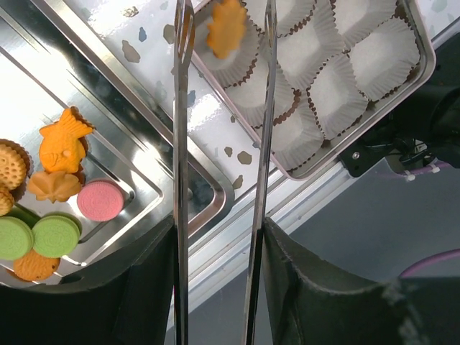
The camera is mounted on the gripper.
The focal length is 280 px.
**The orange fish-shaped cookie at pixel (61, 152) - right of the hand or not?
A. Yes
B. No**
B. No

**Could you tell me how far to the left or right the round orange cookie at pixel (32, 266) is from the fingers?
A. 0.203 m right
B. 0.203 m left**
B. 0.203 m left

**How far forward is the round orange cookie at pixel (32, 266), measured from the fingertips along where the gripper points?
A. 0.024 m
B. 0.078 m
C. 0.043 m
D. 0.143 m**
C. 0.043 m

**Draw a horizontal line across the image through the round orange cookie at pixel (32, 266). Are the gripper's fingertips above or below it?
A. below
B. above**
B. above

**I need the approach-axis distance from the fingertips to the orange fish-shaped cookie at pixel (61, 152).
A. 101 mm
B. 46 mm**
A. 101 mm

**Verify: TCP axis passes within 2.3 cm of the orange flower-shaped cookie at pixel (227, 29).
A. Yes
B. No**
B. No

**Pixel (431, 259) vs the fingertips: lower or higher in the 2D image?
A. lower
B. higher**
A. lower

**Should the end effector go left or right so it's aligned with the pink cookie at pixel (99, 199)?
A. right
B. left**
B. left

